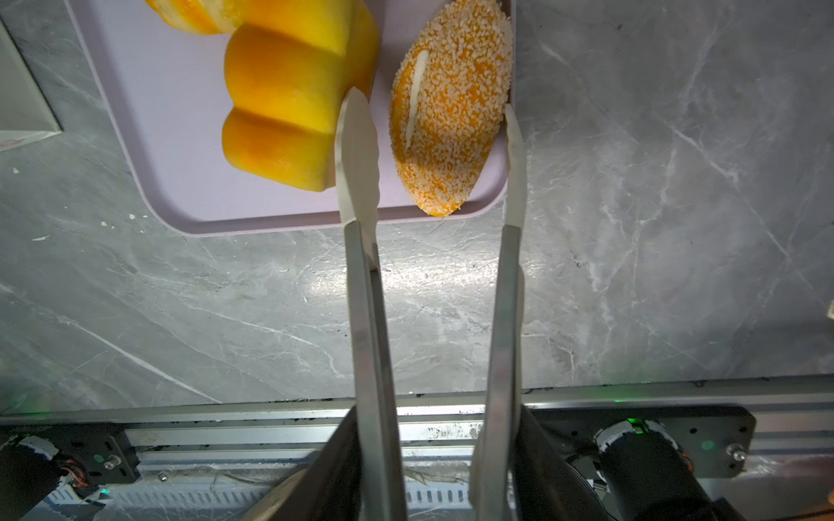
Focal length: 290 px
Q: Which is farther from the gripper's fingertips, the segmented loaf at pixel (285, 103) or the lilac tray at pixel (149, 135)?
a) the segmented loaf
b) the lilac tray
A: b)
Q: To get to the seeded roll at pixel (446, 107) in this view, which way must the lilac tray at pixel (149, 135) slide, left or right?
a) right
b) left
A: a)
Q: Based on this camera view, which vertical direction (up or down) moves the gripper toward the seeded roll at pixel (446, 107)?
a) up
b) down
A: a)
